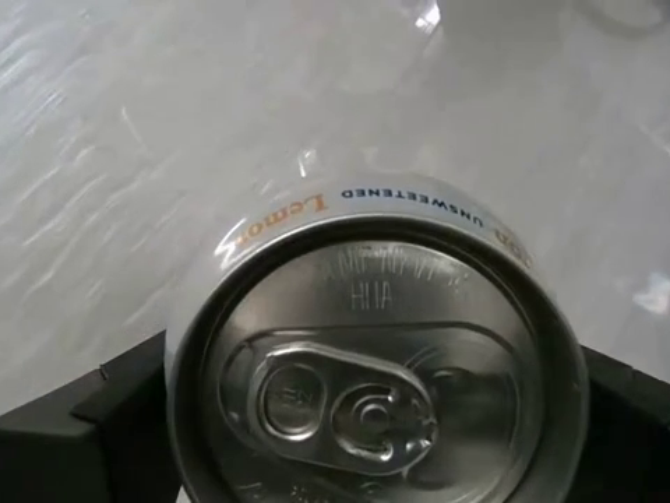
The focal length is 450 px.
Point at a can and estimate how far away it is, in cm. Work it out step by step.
Pixel: (376, 368)
Opposite edges: (166, 338), (575, 338)
Size in pixels = 575 - 166 = 409 px
Real size ≈ 6.7 cm
Distance = focal length · real size / size in pixels = 450 · 6.7 / 409 = 7.4 cm
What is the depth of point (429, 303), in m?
0.071
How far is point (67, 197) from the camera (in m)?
0.168
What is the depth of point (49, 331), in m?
0.164
